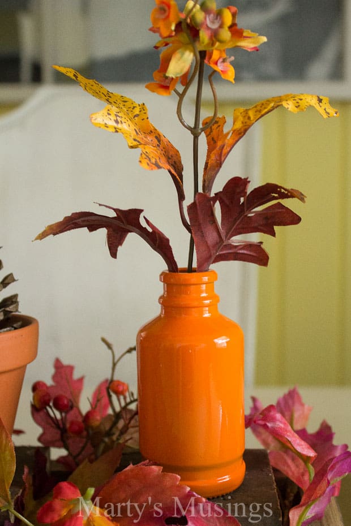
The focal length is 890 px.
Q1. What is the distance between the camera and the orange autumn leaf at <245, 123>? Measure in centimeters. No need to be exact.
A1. Maybe 54cm.

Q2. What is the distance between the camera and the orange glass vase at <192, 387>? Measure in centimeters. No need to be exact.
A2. Maybe 53cm.

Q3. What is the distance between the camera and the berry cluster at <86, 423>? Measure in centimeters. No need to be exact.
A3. Maybe 65cm.

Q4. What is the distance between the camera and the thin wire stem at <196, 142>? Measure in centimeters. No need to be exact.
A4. Maybe 53cm.

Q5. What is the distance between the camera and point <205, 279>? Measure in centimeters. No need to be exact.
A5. Maybe 54cm.

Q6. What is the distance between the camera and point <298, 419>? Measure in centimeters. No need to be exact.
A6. Maybe 65cm.

